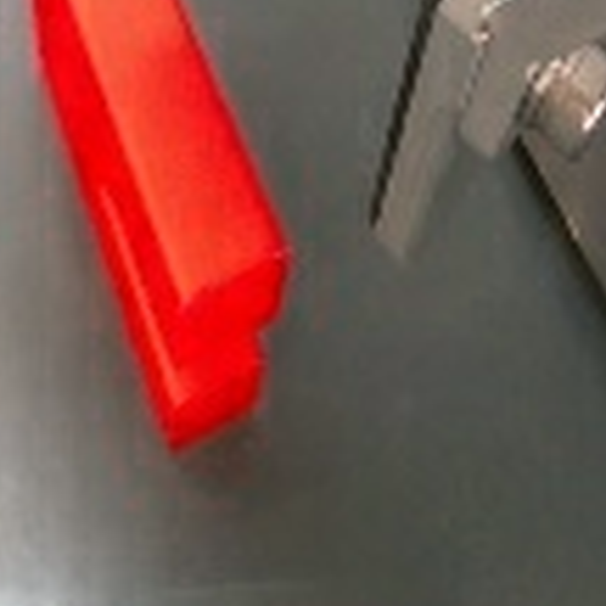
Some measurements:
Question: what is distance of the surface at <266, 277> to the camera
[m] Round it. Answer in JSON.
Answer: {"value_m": 0.18}

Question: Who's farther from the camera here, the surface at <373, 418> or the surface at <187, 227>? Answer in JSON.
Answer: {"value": "surface at <373, 418>"}

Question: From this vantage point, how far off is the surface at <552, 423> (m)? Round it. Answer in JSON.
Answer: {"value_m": 0.24}

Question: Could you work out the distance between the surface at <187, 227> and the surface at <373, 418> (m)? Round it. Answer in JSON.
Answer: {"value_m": 0.08}

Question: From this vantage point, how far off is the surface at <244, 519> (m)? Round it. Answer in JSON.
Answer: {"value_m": 0.22}

